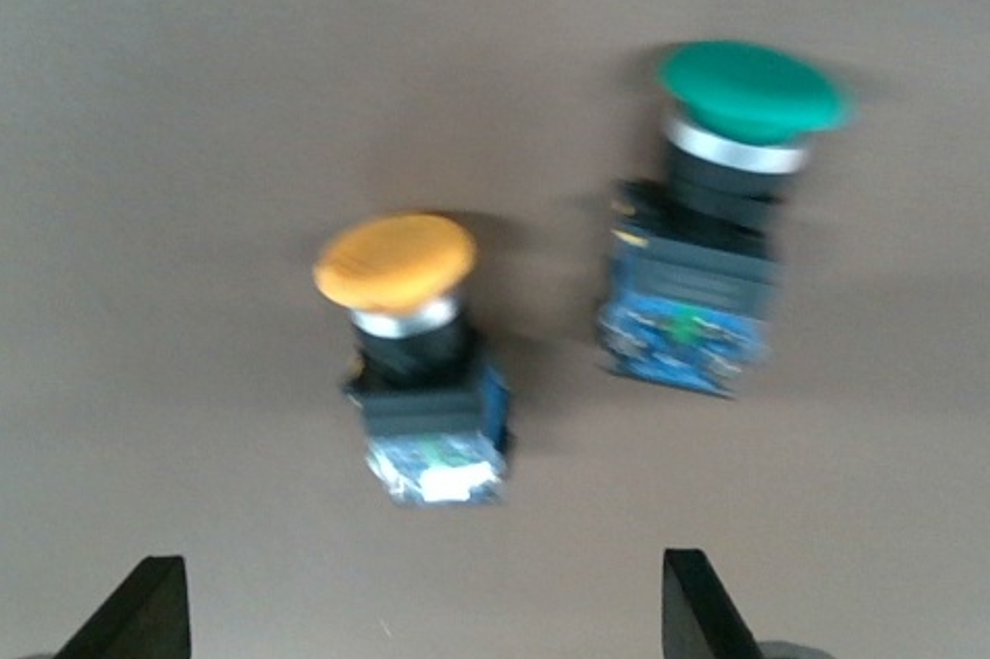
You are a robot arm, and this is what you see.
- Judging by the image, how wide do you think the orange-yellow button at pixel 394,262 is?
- 0.038 m or so.
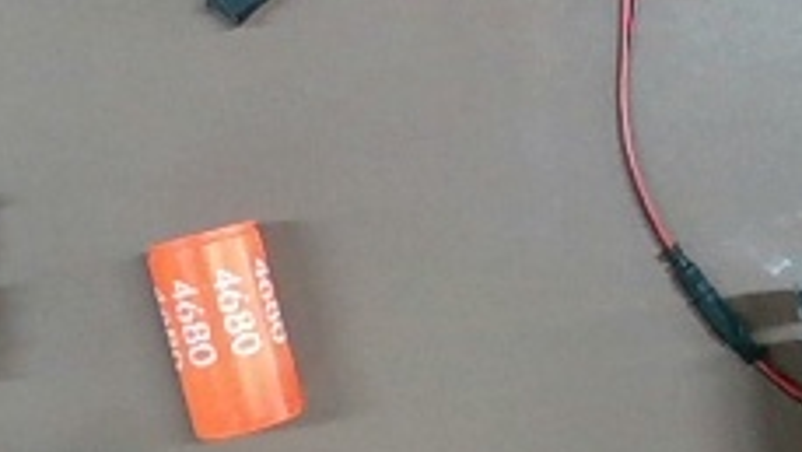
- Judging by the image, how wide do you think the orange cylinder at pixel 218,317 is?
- 0.044 m or so.
